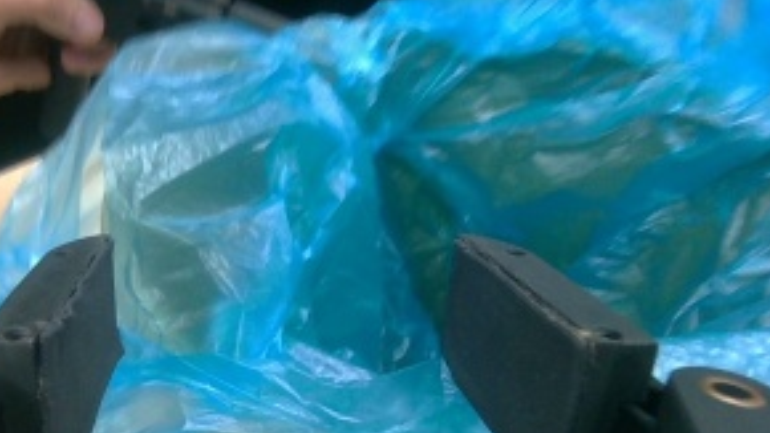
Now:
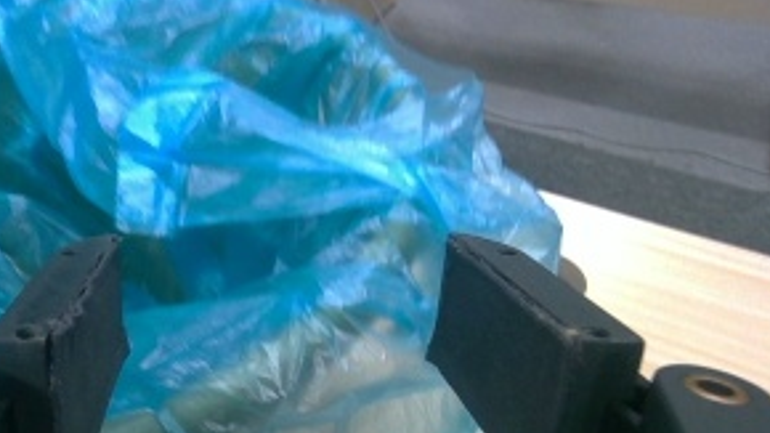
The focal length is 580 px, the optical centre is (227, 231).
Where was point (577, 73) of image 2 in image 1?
out of view
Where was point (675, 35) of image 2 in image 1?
out of view
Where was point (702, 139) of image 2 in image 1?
out of view
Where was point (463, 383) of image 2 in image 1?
on the gripper
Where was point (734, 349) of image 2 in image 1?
out of view
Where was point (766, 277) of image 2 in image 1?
out of view
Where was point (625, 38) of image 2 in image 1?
out of view
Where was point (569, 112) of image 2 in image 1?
out of view
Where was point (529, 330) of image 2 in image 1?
on the gripper
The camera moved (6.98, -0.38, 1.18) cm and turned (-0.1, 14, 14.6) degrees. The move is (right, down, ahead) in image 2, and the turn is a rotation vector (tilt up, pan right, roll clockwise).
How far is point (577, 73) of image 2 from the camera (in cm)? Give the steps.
Match in image 1: out of view, so can't triangulate
Depth ≈ 168.0 cm
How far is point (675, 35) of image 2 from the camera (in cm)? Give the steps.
Match in image 1: out of view, so can't triangulate
Depth ≈ 177.6 cm
